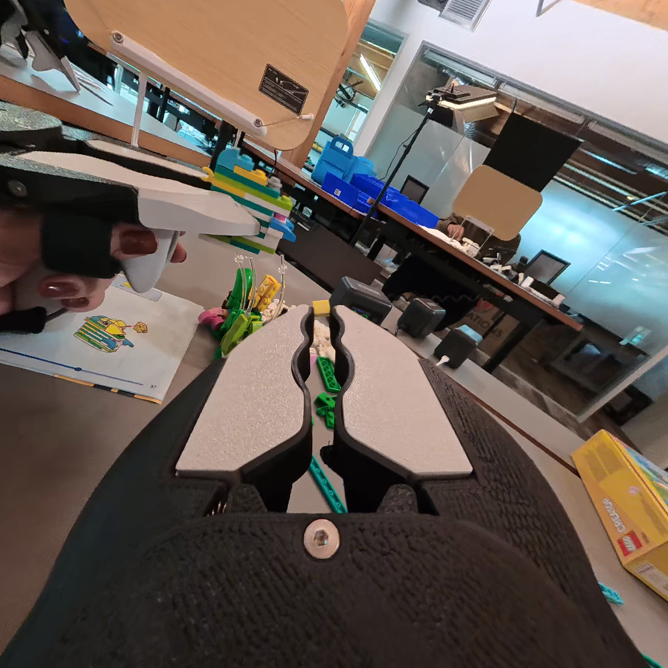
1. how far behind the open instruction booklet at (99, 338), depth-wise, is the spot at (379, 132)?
3.46 metres
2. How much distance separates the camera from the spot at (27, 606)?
0.10 metres
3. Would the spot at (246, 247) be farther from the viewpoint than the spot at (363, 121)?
nope
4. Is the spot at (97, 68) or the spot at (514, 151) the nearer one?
the spot at (514, 151)
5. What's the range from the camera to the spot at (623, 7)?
2.58 metres
